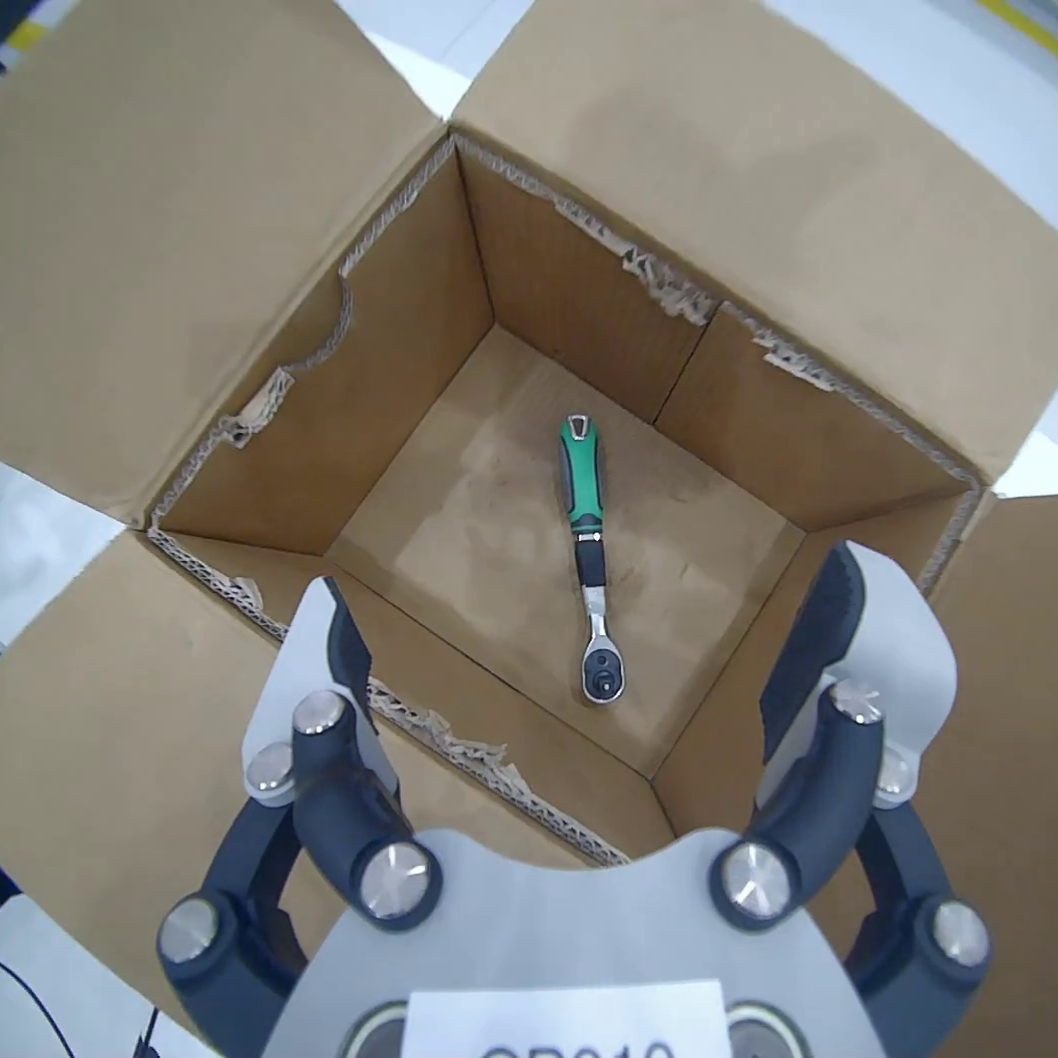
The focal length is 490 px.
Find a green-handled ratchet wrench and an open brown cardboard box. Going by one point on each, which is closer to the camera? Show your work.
Green-handled ratchet wrench: at (583, 563), depth ≈ 32.8 cm
Open brown cardboard box: at (573, 283), depth ≈ 26.0 cm
Depths: 26.0 < 32.8
Closer: open brown cardboard box
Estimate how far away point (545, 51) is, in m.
0.206
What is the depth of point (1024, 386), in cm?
20.5
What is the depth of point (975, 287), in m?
0.203
